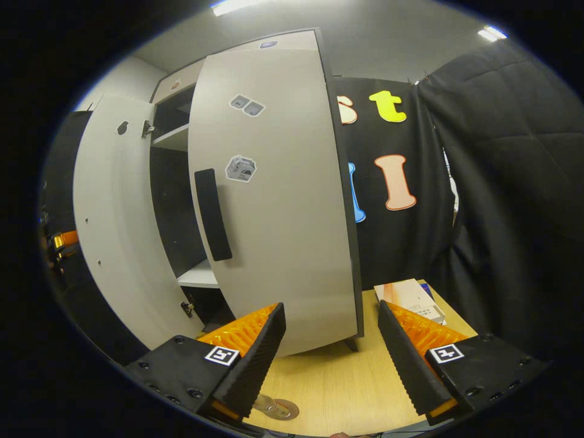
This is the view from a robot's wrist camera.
depth of the spot at pixel <314, 249> (mm):
369
distance camera to the spot at pixel <234, 119> (mm):
314
measured depth of the spot at pixel <325, 239> (mm):
366
